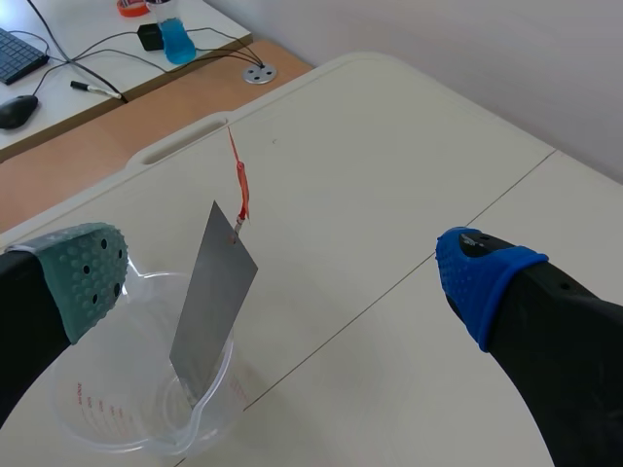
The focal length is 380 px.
The direct distance between the metal plate at <208, 311> and the spot at pixel <250, 363> works out to 0.088m.
Of the pair the spot at pixel <44, 443> and the metal plate at <208, 311>, the one farther out is the spot at pixel <44, 443>.
Seen from the camera, the spot at pixel <160, 30> lies at a depth of 0.862m.
The segment joining the spot at pixel <445, 179> and the spot at pixel <255, 380> has a length of 0.241m.
